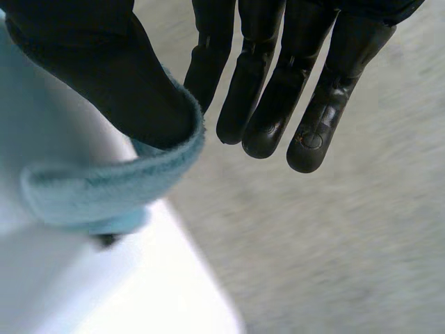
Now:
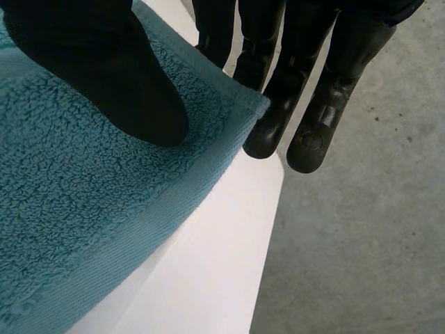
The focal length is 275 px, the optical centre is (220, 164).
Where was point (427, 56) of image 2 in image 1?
[349, 232]
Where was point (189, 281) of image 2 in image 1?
out of view
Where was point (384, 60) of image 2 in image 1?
[318, 233]
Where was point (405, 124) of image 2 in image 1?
[343, 287]
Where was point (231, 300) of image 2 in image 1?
out of view
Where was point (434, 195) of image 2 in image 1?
out of view
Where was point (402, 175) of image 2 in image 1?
out of view
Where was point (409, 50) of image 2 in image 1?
[335, 226]
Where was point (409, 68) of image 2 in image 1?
[338, 240]
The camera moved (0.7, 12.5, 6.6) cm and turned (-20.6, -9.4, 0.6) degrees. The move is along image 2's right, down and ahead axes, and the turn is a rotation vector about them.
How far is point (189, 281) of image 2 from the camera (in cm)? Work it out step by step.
Same point in image 1: out of view, so can't triangulate
Depth ~ 23.8 cm
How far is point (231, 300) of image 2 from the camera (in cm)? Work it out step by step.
Same point in image 1: out of view, so can't triangulate
Depth ~ 27.5 cm
